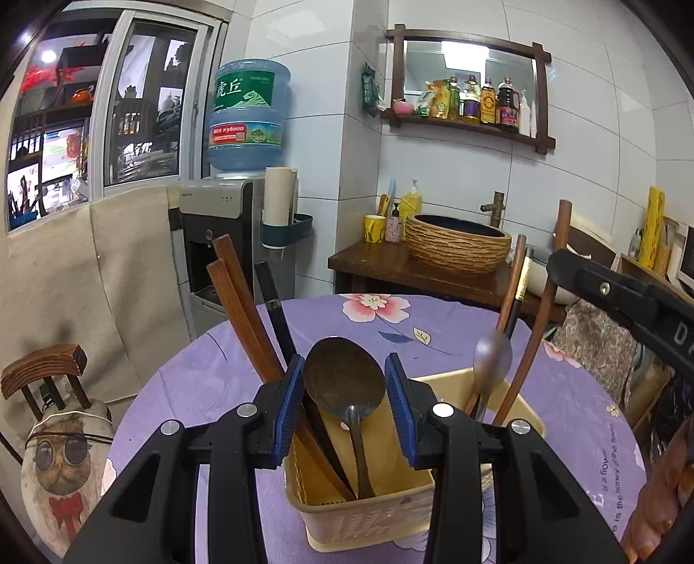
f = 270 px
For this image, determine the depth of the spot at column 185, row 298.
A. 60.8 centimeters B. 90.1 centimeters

B.

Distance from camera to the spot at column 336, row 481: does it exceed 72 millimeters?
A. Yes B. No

A.

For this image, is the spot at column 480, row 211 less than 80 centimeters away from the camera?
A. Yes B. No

B.

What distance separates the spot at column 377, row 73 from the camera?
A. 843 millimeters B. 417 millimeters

A.

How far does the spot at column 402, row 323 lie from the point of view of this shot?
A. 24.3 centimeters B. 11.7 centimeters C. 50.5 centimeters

C.

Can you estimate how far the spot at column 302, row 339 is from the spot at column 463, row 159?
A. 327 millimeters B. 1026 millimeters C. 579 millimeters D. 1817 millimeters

B.

